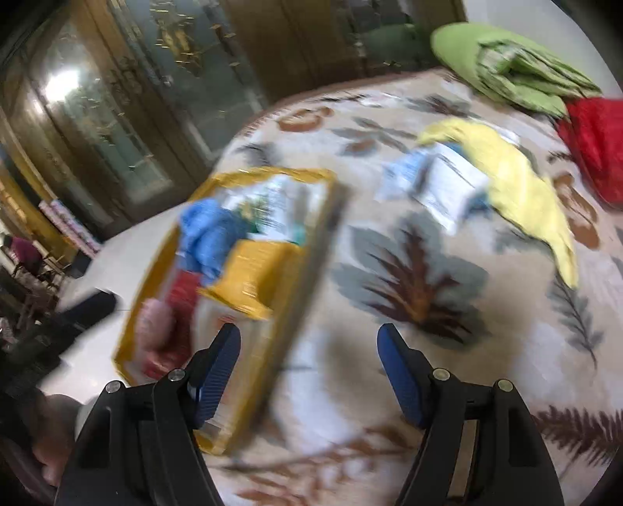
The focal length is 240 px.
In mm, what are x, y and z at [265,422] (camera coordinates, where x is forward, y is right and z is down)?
(165, -36, 130)

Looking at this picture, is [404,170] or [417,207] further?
[417,207]

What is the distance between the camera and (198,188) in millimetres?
1347

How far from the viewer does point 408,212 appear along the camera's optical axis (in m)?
0.238

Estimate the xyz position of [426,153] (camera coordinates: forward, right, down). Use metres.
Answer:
(0.205, 0.120, -0.113)

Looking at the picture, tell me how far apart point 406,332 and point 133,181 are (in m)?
1.824

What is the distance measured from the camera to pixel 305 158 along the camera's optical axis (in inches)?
13.52

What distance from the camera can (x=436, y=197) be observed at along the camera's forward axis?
22.2 centimetres

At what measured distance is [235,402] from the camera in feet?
0.503

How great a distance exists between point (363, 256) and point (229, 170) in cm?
33.8

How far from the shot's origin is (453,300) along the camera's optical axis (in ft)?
0.570

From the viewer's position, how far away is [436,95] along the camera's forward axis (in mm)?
378

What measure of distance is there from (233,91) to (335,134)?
34.38 inches

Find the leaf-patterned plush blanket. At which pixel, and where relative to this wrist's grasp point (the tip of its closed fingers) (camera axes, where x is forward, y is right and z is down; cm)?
[409,280], offset (6.8, 8.7, -2.2)

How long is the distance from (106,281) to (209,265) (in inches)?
70.98

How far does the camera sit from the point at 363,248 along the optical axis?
231 mm

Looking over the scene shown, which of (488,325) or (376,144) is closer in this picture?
(488,325)
